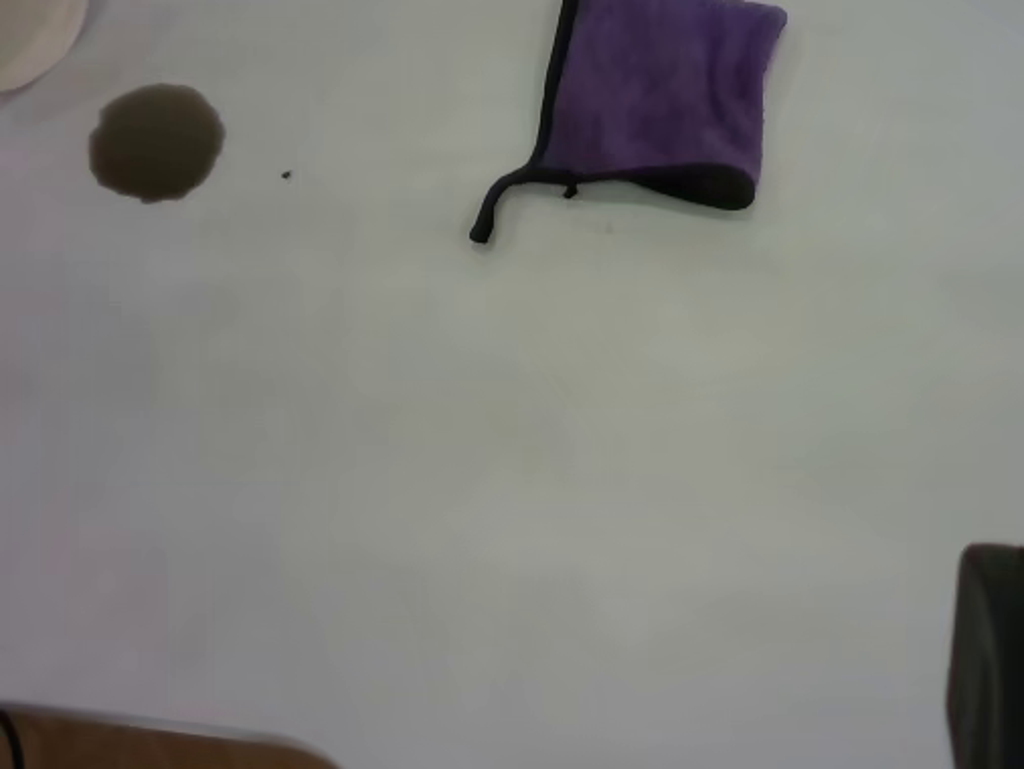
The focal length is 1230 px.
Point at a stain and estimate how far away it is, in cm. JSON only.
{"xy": [156, 140], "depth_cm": 57.3}
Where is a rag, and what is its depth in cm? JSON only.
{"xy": [660, 100], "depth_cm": 57.7}
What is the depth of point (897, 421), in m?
0.514
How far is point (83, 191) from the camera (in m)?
0.559
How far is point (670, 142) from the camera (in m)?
0.561
